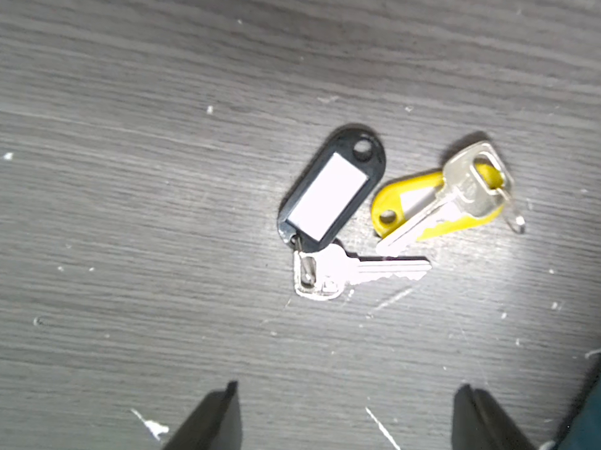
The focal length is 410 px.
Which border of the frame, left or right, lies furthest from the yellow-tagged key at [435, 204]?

left

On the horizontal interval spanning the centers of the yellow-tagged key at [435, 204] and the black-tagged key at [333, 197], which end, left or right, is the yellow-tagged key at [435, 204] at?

right

